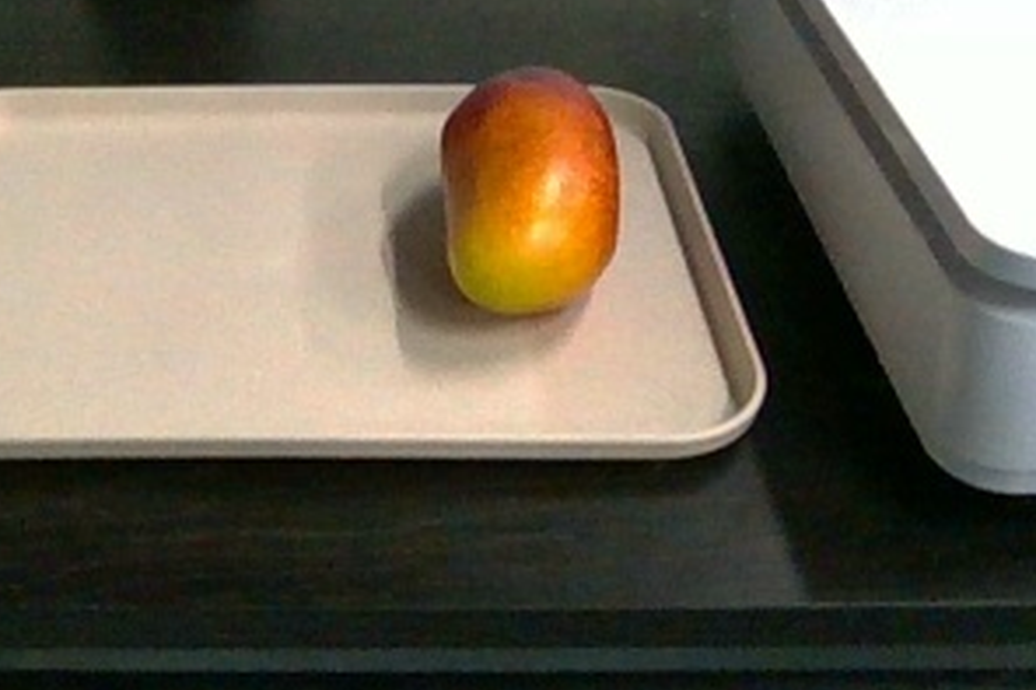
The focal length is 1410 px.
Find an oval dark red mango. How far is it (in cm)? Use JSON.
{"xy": [533, 190], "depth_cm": 44.6}
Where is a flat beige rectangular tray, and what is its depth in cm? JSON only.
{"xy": [127, 309], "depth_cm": 47.5}
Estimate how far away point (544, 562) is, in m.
0.38
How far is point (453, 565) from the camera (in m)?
0.38
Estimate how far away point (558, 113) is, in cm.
47.2
